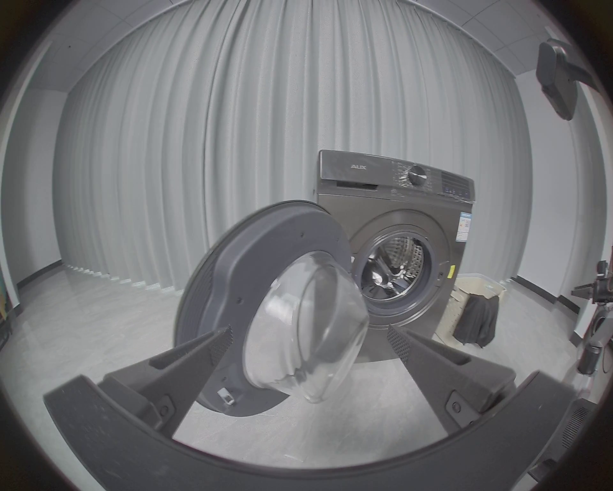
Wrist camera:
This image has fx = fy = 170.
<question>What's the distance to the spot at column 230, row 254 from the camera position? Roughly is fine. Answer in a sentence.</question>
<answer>In camera coordinates, the spot at column 230, row 254 has a depth of 17 centimetres.</answer>
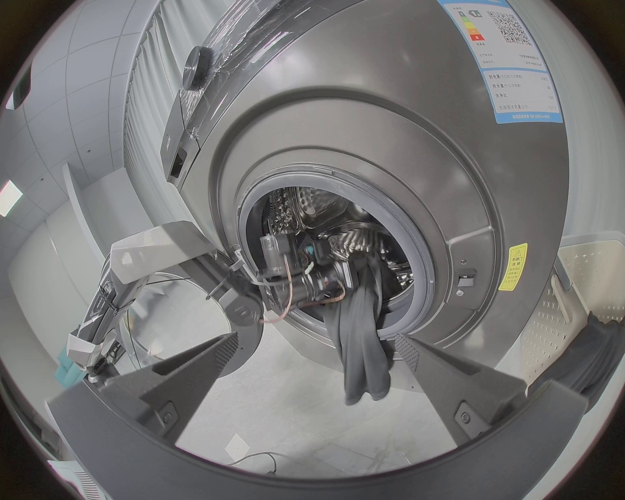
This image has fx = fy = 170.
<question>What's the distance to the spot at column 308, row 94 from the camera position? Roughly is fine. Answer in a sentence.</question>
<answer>In camera coordinates, the spot at column 308, row 94 has a depth of 11 centimetres.</answer>
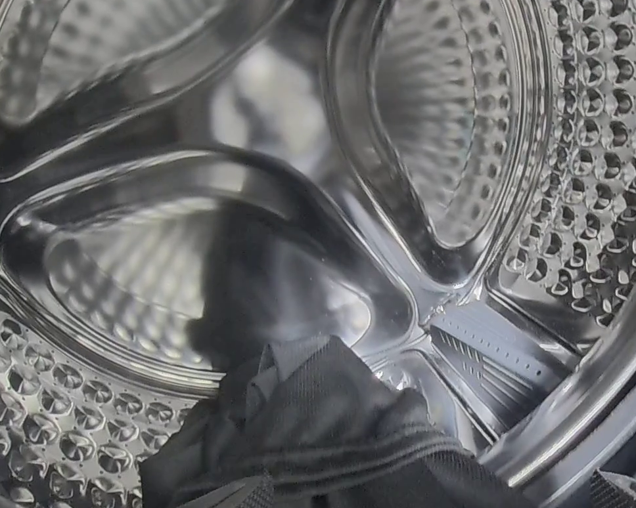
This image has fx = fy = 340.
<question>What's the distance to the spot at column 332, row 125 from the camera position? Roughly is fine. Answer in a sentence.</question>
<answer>In camera coordinates, the spot at column 332, row 125 has a depth of 26 centimetres.</answer>
